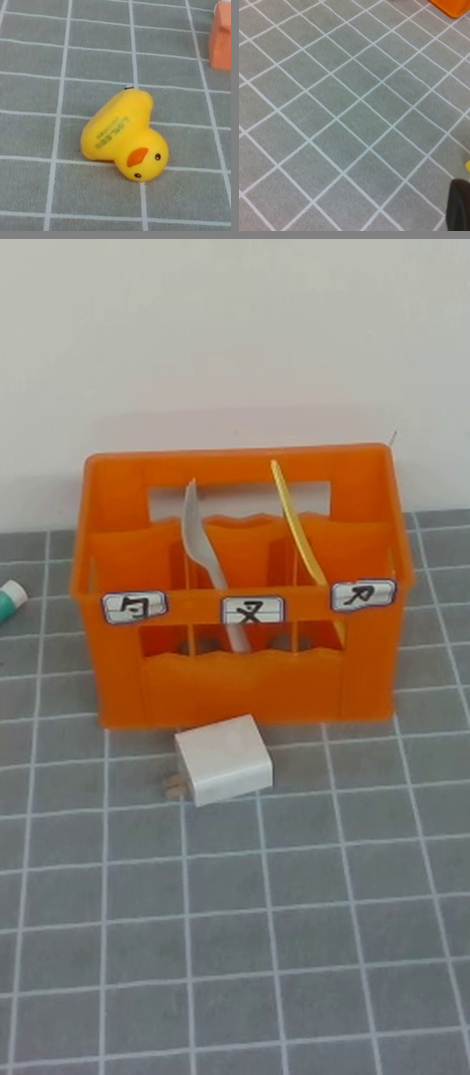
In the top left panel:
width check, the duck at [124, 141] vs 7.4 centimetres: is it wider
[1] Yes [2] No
[2]
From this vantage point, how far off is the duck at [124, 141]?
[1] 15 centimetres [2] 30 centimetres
[2]
